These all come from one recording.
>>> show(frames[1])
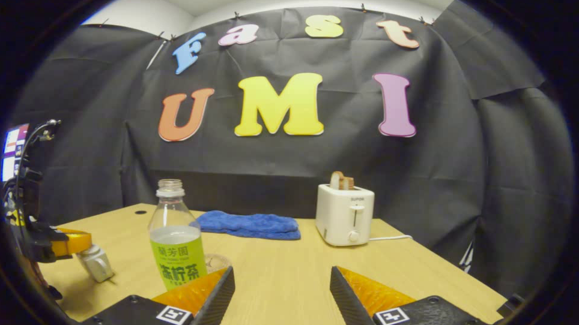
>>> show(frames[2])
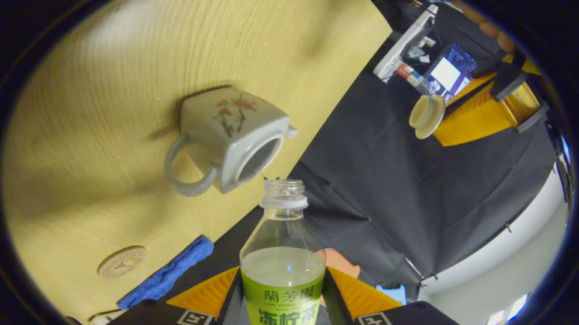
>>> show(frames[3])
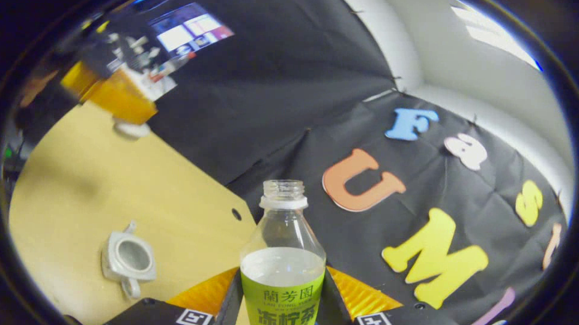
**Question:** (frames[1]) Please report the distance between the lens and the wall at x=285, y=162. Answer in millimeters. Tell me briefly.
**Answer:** Roughly 716 mm.

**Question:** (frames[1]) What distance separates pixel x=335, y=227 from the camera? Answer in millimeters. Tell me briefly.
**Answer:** About 453 mm from the camera.

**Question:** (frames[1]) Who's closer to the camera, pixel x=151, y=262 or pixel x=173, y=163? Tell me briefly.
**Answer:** Pretty sure it's pixel x=151, y=262.

